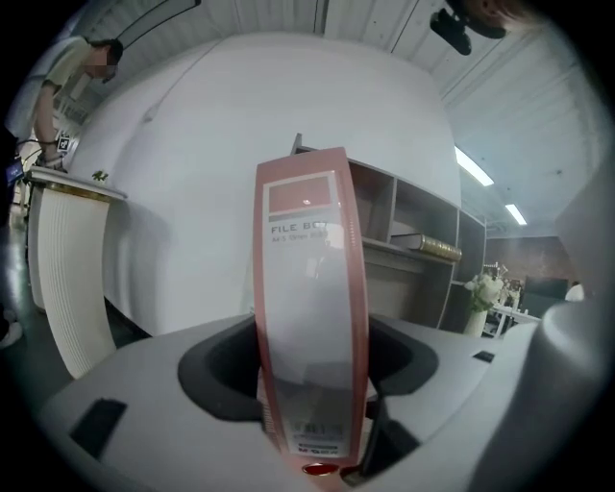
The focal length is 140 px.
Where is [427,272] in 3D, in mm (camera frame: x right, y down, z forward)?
(485, 110, 498)

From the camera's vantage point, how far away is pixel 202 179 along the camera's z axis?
1.533ft

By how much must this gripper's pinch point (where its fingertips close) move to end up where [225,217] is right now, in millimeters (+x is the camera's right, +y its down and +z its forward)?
(-309, -155, 365)

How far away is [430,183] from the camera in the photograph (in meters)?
0.535

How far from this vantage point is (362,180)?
44.3cm

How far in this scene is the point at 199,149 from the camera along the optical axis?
46.5cm

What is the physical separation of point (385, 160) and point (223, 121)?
0.731m

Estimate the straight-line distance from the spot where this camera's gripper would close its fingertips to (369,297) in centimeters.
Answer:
46.8

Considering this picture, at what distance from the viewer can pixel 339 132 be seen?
0.505 m

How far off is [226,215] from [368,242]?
47.7 cm

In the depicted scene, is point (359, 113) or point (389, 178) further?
point (359, 113)

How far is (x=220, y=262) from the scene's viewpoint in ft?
1.554

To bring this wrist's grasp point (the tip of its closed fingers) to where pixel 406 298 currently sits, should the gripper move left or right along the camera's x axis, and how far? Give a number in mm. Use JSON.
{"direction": "right", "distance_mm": 390}

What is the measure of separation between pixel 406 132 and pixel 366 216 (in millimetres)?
537

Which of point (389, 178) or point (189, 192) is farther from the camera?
point (189, 192)

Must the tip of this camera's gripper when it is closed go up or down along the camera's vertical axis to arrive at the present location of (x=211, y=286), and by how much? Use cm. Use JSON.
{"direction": "down", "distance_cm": 9.9}

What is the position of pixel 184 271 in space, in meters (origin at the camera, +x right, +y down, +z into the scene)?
(-0.484, 0.100, 0.461)

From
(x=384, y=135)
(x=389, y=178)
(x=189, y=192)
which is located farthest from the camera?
(x=384, y=135)

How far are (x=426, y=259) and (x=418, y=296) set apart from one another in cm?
18.4

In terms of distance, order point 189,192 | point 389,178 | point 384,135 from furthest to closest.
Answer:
point 384,135, point 189,192, point 389,178

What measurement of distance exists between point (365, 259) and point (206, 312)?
0.634 m

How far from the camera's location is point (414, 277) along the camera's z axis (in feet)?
1.669

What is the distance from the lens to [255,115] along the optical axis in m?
0.481

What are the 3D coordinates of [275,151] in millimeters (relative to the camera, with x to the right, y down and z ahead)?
(-128, -359, 488)

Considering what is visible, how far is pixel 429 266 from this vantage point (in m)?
0.495

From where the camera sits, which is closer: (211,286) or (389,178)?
(389,178)

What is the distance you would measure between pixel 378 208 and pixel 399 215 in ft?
0.432
